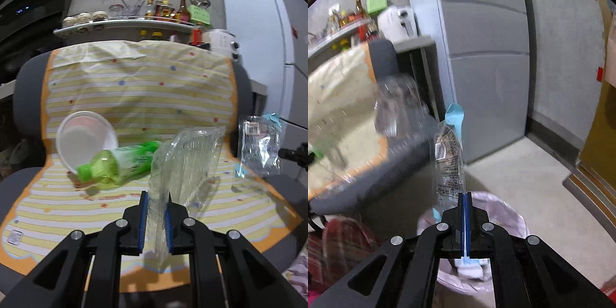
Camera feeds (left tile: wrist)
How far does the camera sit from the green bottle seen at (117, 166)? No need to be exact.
Approx. 25 cm
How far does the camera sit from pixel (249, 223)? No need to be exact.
Approx. 19 cm
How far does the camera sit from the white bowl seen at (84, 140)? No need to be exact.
Approx. 30 cm
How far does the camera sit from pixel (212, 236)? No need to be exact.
Approx. 6 cm
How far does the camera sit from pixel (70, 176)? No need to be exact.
Approx. 30 cm
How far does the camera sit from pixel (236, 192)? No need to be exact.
Approx. 27 cm
